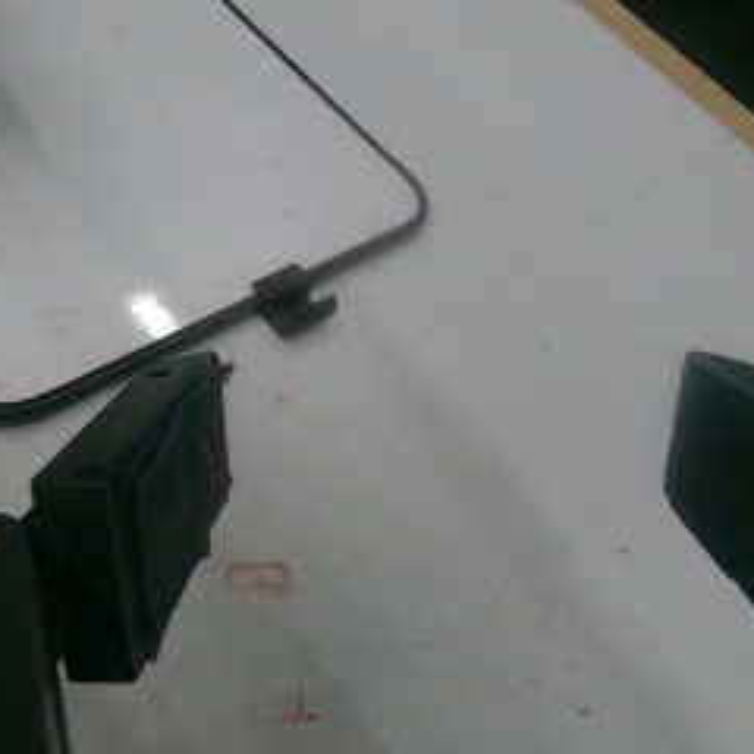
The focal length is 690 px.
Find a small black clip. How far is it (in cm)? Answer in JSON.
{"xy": [290, 312], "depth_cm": 18.8}
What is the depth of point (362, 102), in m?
0.26
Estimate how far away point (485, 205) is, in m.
0.25
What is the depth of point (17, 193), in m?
0.18
